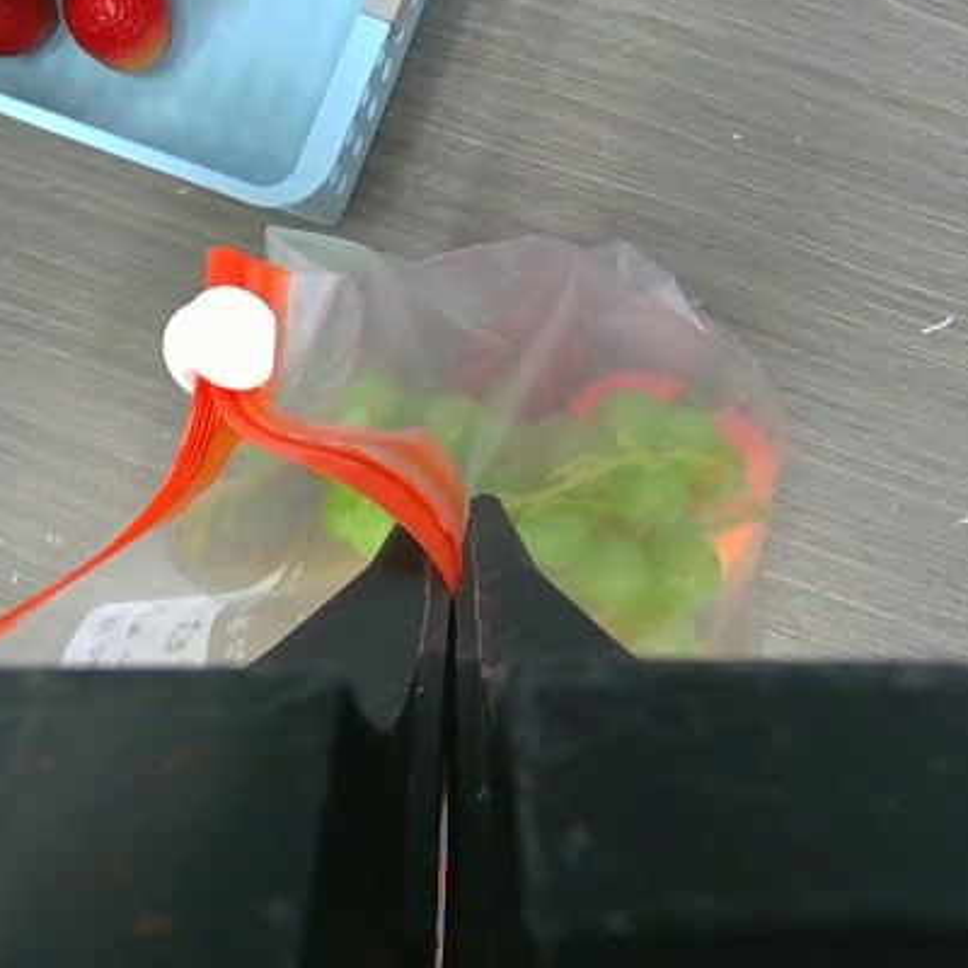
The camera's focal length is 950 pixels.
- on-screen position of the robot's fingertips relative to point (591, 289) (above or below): Below.
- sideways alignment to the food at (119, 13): Left 12 cm.
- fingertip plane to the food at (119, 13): 24 cm.
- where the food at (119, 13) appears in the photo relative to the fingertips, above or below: Above.
